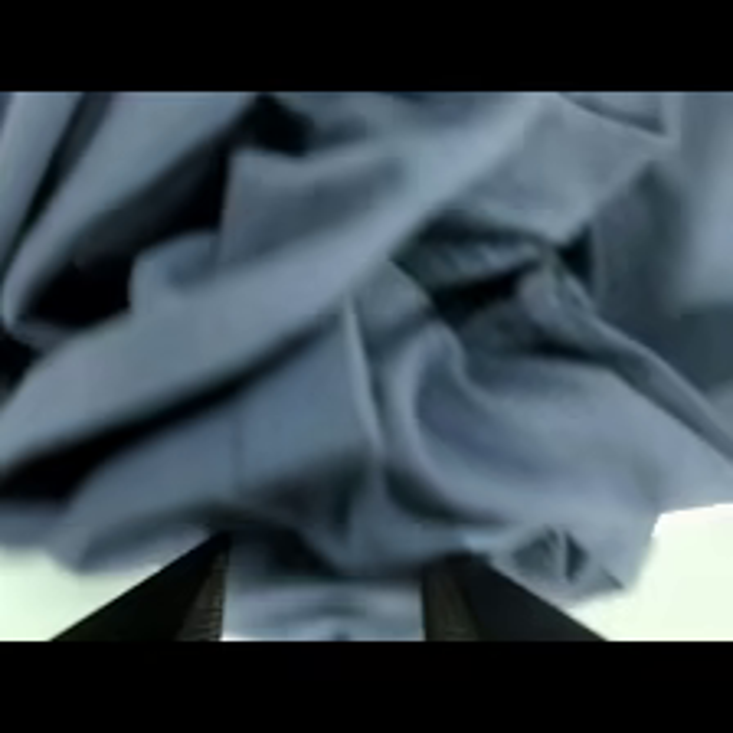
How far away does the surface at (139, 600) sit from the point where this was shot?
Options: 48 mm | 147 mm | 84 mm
147 mm
